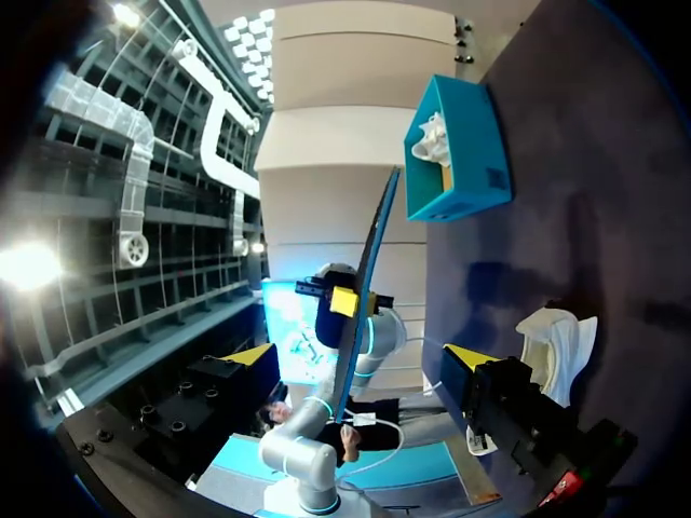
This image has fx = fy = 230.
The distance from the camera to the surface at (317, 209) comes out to 6.0 ft.
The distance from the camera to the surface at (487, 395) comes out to 0.2 ft.
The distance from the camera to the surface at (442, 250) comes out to 2.6 ft.
